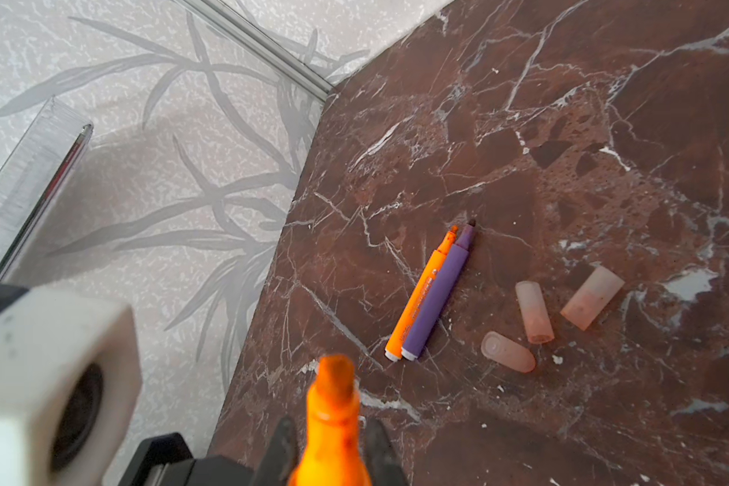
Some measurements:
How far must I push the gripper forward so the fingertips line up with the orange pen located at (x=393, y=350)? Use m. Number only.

0.191

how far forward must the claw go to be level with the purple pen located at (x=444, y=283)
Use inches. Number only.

8.1

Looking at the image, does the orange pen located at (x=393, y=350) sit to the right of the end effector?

Yes

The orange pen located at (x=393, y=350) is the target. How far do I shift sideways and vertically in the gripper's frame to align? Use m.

0.064 to the right; 0.165 down

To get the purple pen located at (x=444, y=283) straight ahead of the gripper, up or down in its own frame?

down

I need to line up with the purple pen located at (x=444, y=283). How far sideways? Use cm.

10.4 to the right

